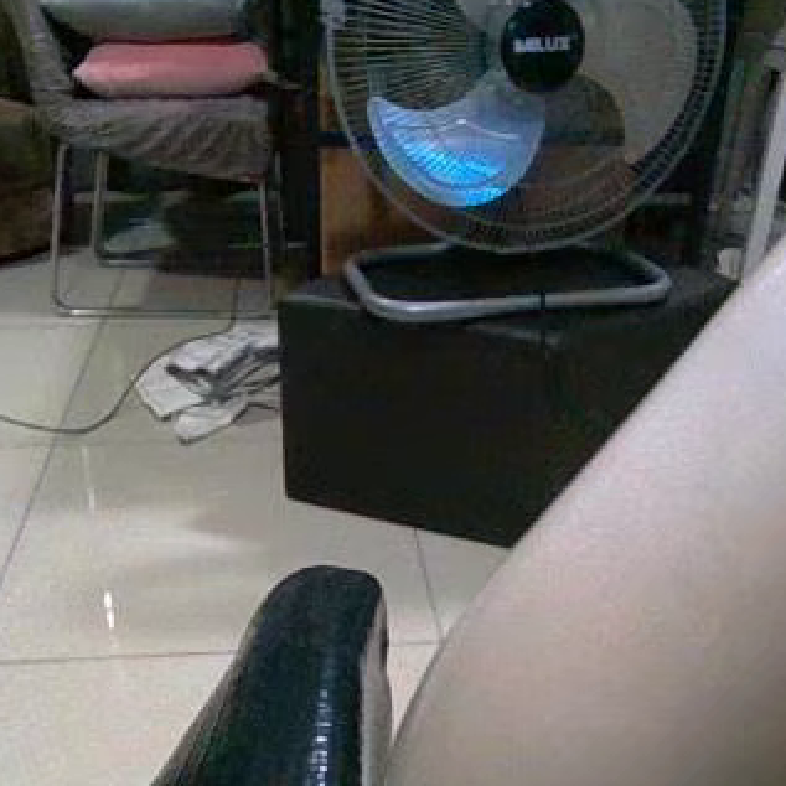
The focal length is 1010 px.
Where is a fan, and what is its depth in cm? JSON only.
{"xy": [521, 83], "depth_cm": 100.7}
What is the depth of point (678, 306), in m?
1.165
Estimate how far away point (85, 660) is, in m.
1.029
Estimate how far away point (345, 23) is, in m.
1.009
